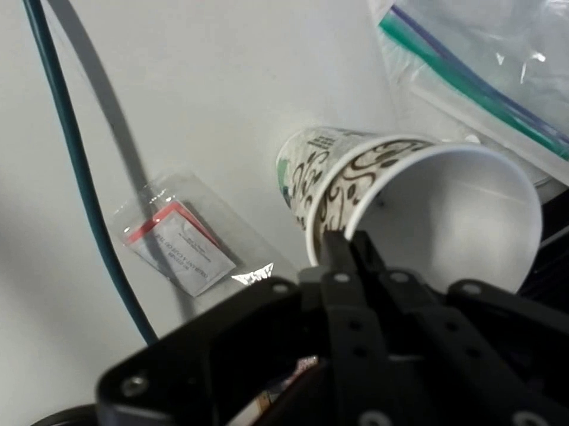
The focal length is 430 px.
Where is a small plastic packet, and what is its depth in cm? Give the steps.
Position in the image: (176, 223)
Edge pixels: (171, 281), (234, 212)
Apparent size = sqrt((234 - 171)**2 + (281 - 212)**2) = 93 px
Physical size ~ 6.9 cm
Distance from the camera = focal length * physical size / apparent size = 430 * 6.9 / 93 = 31.9 cm
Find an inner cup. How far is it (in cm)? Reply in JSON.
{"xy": [447, 213], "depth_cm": 21.3}
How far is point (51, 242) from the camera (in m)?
0.294
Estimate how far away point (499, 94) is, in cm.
30.4
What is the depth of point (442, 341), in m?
0.092
